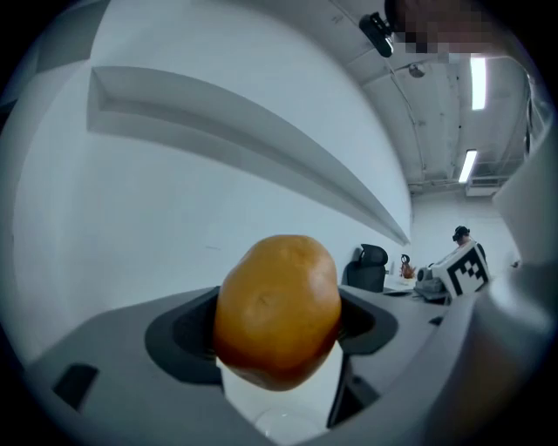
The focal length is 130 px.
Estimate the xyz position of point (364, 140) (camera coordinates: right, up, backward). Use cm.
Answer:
(61.6, 59.1, -75.2)

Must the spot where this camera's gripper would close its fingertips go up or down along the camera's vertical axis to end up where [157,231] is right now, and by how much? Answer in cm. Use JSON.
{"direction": "up", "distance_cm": 2.8}

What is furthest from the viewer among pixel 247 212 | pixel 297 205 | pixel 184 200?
pixel 297 205

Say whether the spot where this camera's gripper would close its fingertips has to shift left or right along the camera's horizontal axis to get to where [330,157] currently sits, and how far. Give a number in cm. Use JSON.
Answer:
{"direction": "right", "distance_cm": 21.7}

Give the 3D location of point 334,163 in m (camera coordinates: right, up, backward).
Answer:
(0.261, 0.282, -0.561)

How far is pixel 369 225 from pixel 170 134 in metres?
1.50

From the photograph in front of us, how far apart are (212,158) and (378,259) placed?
4.276ft

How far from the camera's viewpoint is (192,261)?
365 millimetres

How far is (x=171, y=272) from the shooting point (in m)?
0.33

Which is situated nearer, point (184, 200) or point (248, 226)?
point (184, 200)

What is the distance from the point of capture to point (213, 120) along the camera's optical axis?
1.272ft

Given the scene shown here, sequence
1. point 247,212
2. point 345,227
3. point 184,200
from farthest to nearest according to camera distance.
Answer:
point 345,227, point 247,212, point 184,200

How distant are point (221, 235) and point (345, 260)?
83.2 cm

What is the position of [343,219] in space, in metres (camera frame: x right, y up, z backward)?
(0.441, 0.026, -0.837)

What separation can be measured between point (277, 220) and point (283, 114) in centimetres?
39.7

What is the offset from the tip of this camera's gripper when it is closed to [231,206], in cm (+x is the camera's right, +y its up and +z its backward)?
(-17.3, 10.9, -33.1)

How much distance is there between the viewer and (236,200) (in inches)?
17.75

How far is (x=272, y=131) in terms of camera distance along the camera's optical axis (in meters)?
0.43

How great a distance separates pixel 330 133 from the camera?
1.669 ft

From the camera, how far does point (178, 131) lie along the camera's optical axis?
0.33m

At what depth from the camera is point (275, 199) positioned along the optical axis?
1.769 ft

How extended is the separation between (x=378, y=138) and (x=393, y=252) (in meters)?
1.90

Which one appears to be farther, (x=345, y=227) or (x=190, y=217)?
(x=345, y=227)

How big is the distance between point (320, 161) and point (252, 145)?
1.042ft

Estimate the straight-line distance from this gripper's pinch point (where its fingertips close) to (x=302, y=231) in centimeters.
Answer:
52.0

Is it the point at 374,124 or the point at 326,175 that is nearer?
the point at 326,175

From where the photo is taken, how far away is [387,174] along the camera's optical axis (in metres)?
1.06
